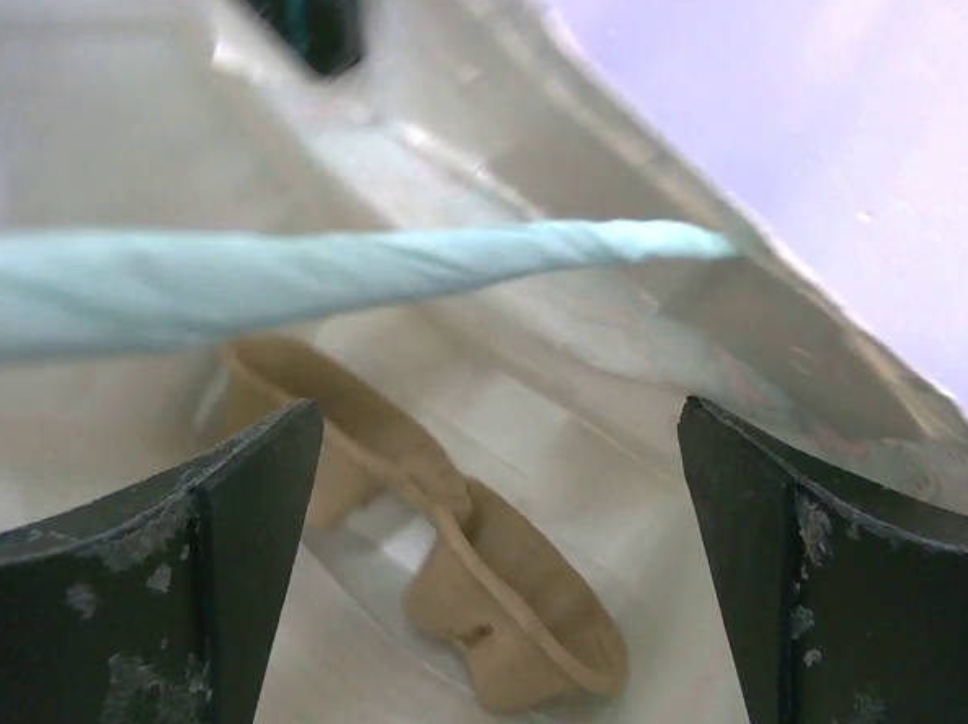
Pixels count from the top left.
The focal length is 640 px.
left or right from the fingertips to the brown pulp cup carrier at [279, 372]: Left.
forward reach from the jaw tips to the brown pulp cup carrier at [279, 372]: 7.2 centimetres.
